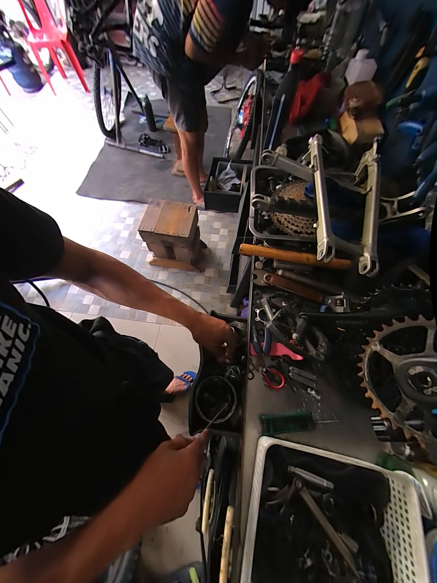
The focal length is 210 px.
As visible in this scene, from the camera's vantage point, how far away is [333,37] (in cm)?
97.0

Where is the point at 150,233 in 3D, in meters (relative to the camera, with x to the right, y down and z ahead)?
(-0.392, -0.336, 1.187)

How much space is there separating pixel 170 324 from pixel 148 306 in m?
0.968

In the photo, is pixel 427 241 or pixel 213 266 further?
pixel 213 266

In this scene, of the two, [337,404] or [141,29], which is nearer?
[337,404]

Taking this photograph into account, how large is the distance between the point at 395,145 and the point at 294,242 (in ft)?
1.515

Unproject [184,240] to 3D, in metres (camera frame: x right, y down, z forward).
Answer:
(-0.196, -0.299, 1.200)

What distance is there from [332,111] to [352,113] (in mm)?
164

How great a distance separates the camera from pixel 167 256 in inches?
57.92

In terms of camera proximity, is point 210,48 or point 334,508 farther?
point 210,48

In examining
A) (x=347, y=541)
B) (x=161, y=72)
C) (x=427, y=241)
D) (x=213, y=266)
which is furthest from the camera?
(x=213, y=266)

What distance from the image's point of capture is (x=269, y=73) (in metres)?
0.934

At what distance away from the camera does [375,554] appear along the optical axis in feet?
1.066

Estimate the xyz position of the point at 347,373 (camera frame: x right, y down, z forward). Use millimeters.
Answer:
(279, 177, 446)

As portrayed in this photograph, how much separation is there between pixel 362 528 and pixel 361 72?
4.099 feet

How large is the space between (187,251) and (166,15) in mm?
1017

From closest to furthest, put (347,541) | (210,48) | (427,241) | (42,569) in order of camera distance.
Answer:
(42,569), (347,541), (427,241), (210,48)

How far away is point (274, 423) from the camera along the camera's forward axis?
1.337 ft

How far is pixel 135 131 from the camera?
6.765 ft

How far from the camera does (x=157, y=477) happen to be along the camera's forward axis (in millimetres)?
302

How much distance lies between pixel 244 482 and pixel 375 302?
1.405 feet

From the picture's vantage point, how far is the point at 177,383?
1175 mm

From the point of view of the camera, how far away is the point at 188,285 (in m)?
1.488
